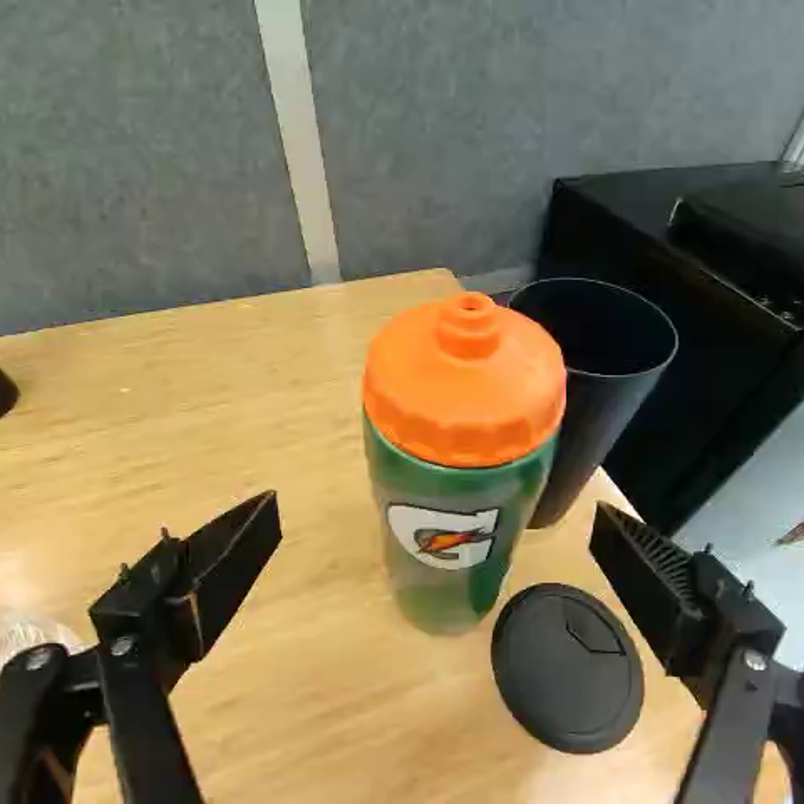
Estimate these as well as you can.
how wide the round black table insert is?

about 89 millimetres

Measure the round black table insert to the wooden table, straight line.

about 157 millimetres

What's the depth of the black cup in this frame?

about 253 millimetres

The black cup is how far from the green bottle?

about 168 millimetres

